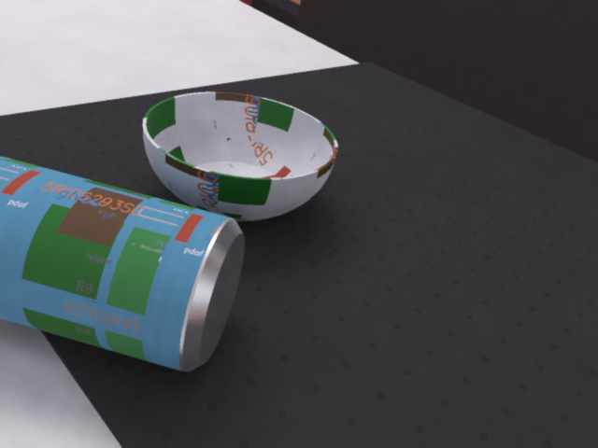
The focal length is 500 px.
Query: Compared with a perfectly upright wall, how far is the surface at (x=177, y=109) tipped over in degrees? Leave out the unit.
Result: 6
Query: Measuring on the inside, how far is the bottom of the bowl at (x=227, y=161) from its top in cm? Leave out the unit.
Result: 3.4
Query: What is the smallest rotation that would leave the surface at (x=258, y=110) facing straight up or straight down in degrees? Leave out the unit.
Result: 83
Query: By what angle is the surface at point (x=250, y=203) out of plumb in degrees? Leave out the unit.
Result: 16
